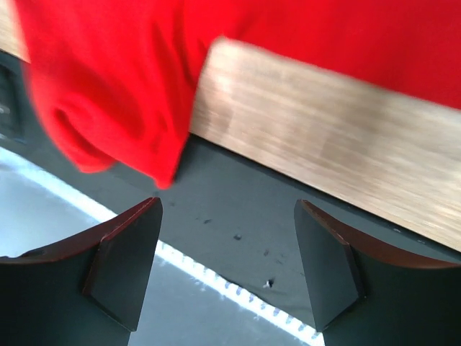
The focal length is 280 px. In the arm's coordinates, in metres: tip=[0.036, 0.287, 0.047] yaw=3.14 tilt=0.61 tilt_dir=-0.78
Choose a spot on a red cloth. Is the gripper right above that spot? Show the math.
Red cloth: at (112, 72)
Spot straight below the gripper: (253, 178)
Error right in the picture ≈ -0.098 m
Error up in the picture ≈ 0.060 m
Picture right, in the arm's axes = (cos(yaw), sin(yaw)) = (cos(3.14), sin(3.14)) = (-1.000, 0.002)
Picture up, in the arm's axes = (-sin(yaw), cos(yaw)) = (-0.002, -1.000)
Move = error right × picture right + error up × picture up = -0.098 × (-1.000, 0.002) + 0.060 × (-0.002, -1.000) = (0.098, -0.060) m
Goal = tip + move = (0.036, 0.287) + (0.098, -0.060) = (0.134, 0.227) m
Length of the move = √(0.098² + (-0.060)²) = 0.115 m
Lined up (within 0.02 m)? 0.115 ≥ 0.02, so no
